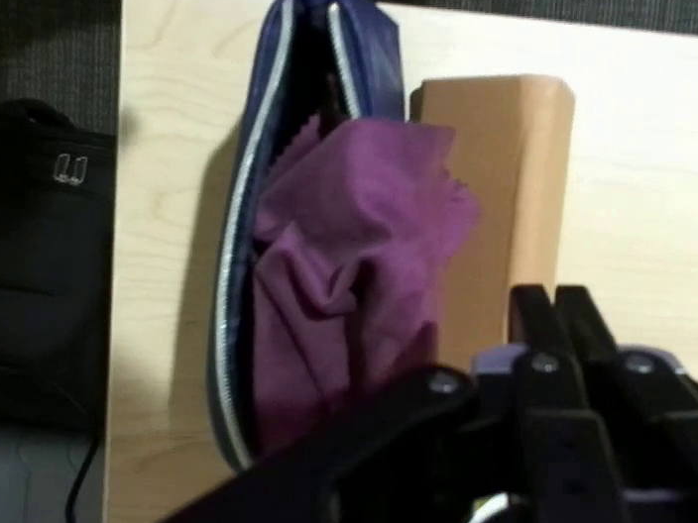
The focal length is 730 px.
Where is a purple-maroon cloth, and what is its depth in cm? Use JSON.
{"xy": [366, 216], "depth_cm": 19.6}
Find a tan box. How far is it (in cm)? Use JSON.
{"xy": [507, 112], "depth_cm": 28.3}
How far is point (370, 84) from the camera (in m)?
0.216
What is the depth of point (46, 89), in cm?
104.2
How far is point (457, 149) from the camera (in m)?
0.303
